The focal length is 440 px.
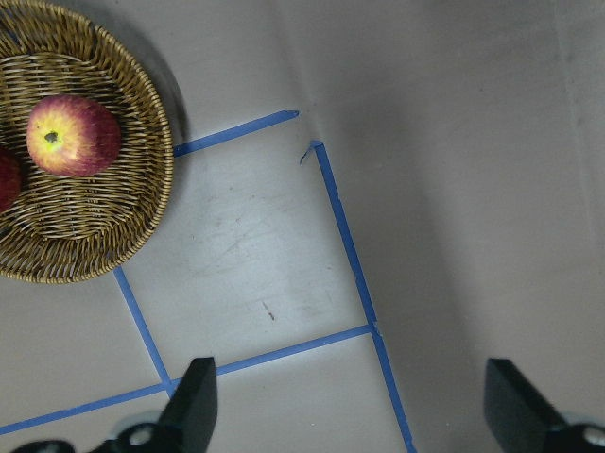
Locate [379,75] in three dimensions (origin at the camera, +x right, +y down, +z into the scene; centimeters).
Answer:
(6.9, -14.1, 40.5)

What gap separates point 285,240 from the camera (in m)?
0.441

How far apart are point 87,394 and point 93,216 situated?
20.4cm

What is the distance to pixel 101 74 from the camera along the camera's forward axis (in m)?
0.402

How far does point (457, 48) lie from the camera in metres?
0.399

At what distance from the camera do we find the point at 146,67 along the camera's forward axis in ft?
1.329

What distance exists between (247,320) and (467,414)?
10.43 inches

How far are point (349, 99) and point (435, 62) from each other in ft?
0.278

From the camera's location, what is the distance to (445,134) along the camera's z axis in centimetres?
41.6

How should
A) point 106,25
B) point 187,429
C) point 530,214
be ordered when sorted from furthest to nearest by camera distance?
point 530,214, point 106,25, point 187,429

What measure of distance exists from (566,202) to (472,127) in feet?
0.401

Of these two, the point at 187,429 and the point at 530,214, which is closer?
the point at 187,429

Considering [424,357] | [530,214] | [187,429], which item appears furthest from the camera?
[424,357]

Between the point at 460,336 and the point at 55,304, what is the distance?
1.401ft

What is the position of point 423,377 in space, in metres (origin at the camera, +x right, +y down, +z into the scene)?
(0.127, 0.162, 0.474)

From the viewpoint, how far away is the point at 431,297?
453mm

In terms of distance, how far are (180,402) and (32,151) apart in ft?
1.058

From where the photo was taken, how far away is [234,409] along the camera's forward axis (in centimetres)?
48.5

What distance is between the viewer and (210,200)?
17.02 inches

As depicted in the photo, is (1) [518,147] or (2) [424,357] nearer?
(1) [518,147]

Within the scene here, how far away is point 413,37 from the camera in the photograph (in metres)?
0.397

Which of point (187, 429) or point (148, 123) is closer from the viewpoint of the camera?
point (187, 429)

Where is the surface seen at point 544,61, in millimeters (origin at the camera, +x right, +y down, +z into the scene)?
(219, -153, 401)
